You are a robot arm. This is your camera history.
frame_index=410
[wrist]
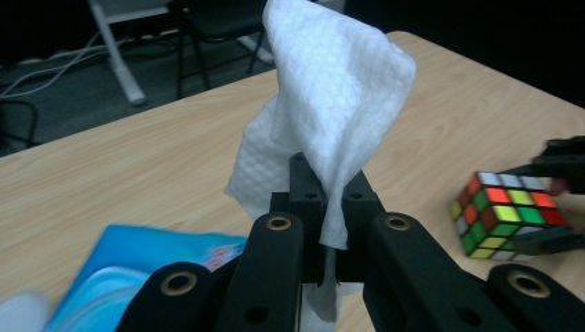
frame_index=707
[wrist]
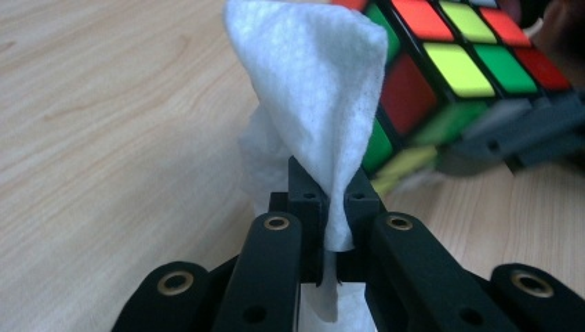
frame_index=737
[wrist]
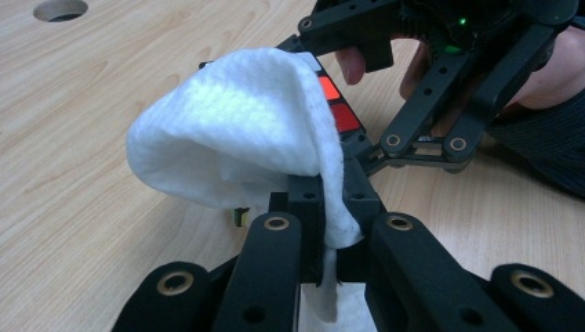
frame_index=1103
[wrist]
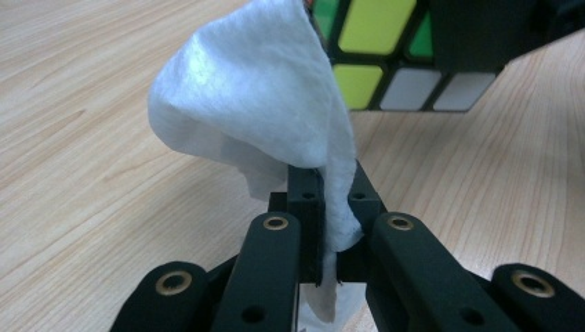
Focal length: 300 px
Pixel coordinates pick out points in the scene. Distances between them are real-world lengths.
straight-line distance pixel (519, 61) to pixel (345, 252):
27 cm.
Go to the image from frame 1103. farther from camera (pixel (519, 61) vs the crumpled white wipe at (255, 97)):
Pixel (519, 61).
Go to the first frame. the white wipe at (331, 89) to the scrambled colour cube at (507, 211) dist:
22 cm.
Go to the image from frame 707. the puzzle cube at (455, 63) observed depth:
11 cm.
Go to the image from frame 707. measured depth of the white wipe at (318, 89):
8 cm.
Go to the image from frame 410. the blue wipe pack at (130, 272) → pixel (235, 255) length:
6 cm.
